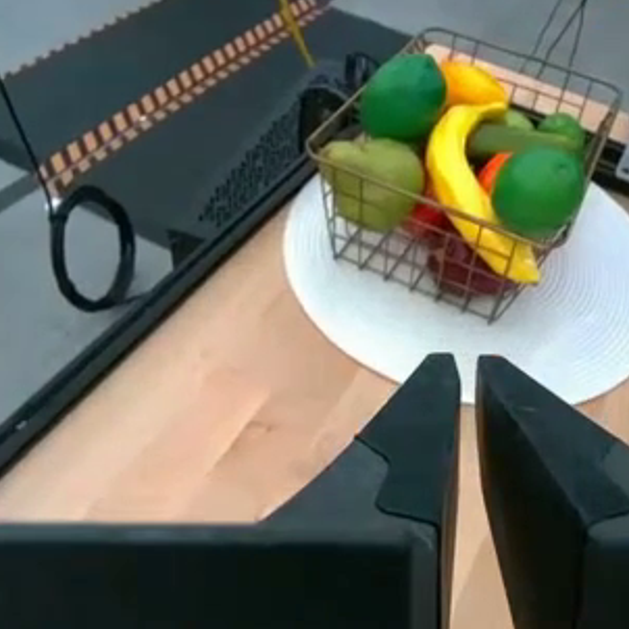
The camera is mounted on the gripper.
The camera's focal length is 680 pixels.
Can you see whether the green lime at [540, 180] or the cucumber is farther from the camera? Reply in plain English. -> The cucumber is further.
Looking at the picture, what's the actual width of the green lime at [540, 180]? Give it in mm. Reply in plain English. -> Around 62mm across.
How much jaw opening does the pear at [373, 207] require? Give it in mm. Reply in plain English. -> It measures about 77mm.
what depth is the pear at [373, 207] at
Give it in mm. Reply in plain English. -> 561mm from the camera.
